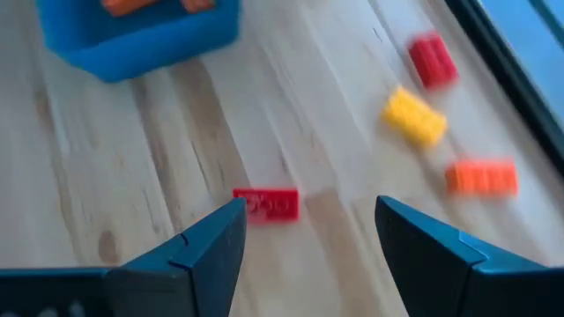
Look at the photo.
Query: In the camera image, which way does the gripper travel when it goes straight from the red block near 273,203 over to the orange brick near 477,177: left or right?
Result: Right.
Query: With x counting up from the image's left edge, would assigning the red block near 273,203's x to the orange brick near 477,177 by mistake give an x that is too small or too large?
Result: Too small.
